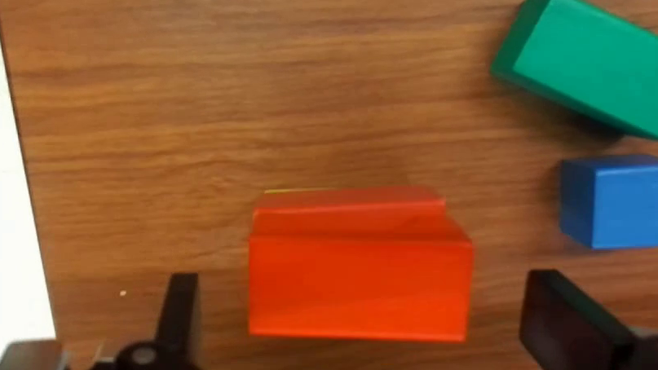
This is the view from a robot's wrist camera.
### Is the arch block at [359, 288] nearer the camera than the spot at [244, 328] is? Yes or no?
yes

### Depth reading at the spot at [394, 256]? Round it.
Looks like 16 cm.

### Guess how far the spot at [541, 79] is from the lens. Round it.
I'd say 21 cm.

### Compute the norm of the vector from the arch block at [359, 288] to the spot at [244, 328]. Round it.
Straight line: 11 cm.

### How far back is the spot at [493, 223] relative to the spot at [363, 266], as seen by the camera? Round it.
My estimate is 9 cm.

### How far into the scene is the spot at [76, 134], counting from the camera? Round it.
The depth is 24 cm.

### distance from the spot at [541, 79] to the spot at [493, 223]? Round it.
It's about 6 cm.

